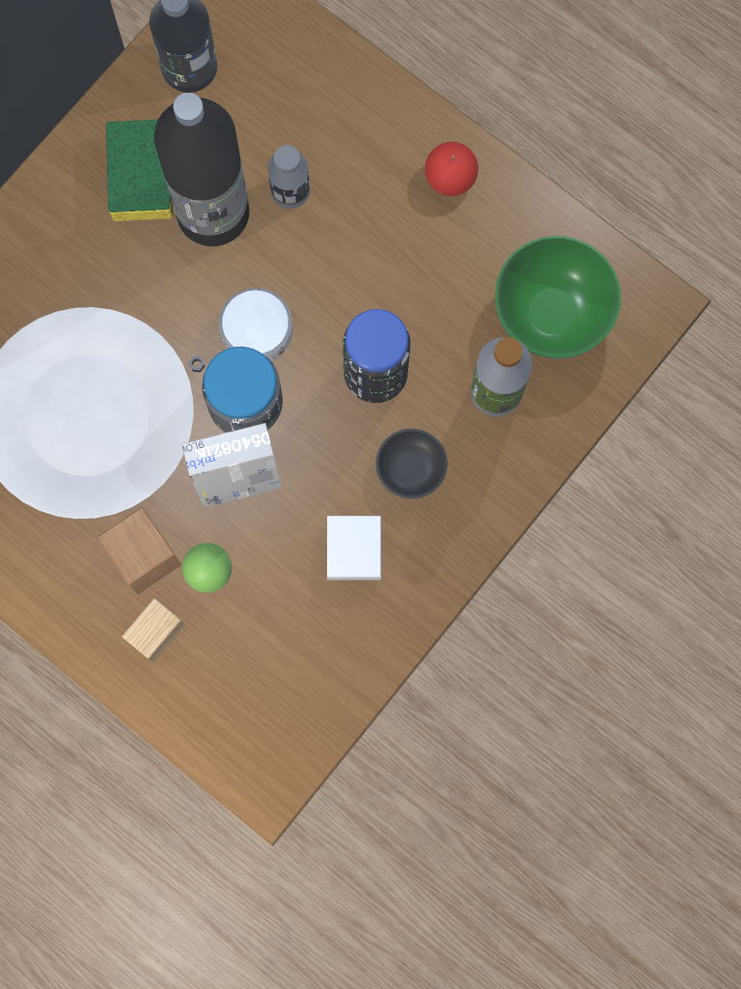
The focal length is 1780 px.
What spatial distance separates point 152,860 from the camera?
2807 millimetres

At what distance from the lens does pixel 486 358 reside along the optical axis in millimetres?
1952

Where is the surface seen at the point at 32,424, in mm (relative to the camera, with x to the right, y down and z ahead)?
(-395, -82, 2075)

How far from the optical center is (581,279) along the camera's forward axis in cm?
210.1

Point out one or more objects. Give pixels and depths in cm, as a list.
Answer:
- jar (376,355): 194.6 cm
- bottle (501,376): 194.6 cm

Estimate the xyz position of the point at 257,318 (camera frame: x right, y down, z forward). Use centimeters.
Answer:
(-13.2, -20.5, 206.9)

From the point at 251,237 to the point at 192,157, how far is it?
0.257 metres

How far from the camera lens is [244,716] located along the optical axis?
6.613 ft

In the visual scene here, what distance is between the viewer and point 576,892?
9.188ft

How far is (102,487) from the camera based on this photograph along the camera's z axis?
2056mm

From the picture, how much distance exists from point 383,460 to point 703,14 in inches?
55.63

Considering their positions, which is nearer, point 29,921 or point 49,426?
point 49,426

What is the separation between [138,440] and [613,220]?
1.230 m

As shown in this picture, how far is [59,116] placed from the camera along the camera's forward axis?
9.652 ft

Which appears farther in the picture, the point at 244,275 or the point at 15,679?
the point at 15,679

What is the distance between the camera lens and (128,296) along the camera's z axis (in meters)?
2.110

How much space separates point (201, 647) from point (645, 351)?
627 mm
